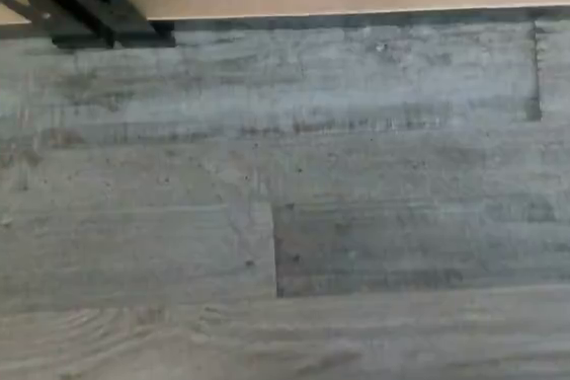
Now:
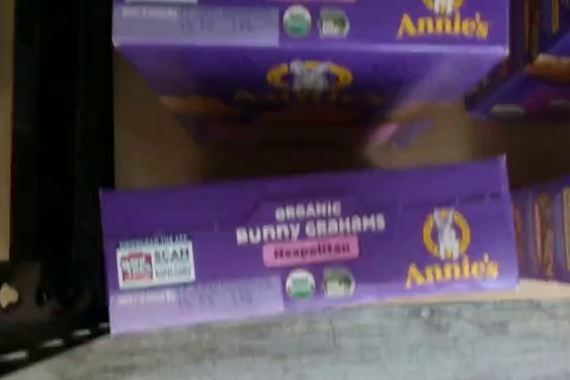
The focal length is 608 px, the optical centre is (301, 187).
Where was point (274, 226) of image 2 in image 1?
out of view
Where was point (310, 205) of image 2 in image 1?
out of view
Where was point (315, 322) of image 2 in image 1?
[285, 57]
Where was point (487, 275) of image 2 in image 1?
out of view
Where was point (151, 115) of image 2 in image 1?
out of view
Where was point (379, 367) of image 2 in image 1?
[339, 93]
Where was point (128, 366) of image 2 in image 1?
[127, 92]
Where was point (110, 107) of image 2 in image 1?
out of view
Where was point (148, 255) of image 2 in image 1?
out of view
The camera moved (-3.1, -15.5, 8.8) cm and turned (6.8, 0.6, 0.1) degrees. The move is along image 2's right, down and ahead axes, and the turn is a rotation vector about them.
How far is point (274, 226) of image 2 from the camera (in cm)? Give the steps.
Match in image 1: out of view, so can't triangulate
Estimated depth ≈ 20.2 cm
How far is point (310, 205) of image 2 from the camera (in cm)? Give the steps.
Match in image 1: out of view, so can't triangulate
Estimated depth ≈ 20.3 cm
